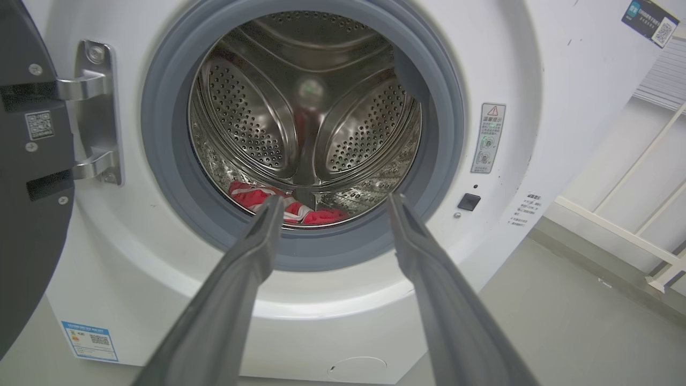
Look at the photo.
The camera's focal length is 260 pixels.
Farther one, the steel drum seen at (299,107) or point (185,126)?
The steel drum seen at (299,107).
Next: point (61,125) or point (112,161), which is closer to the camera?
Point (61,125).
How far is point (550,163) to point (54,186), in centimetres?
49.3cm.
does point (341,356) sit closer to the lens than point (54,186) does
Write 1 for yes and 0 for no.
0
